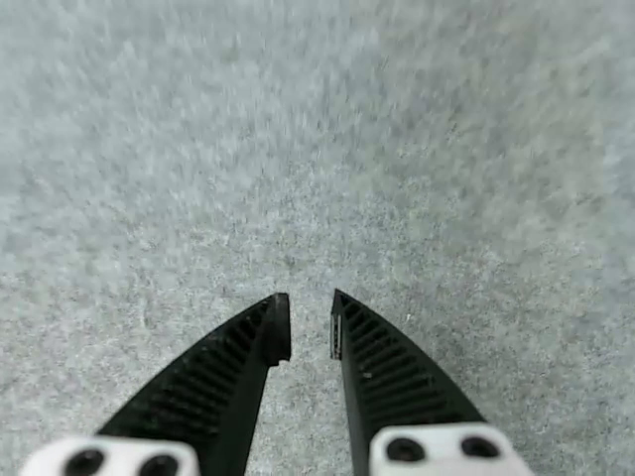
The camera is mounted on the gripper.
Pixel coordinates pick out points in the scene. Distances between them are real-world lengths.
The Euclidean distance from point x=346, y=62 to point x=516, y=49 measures 0.08 m.
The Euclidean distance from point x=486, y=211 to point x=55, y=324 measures 0.22 m.
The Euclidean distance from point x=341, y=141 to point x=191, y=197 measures 0.08 m.
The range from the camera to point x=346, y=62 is 0.21 m.
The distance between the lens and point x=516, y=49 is 0.22 m.
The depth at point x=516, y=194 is 0.22 m.
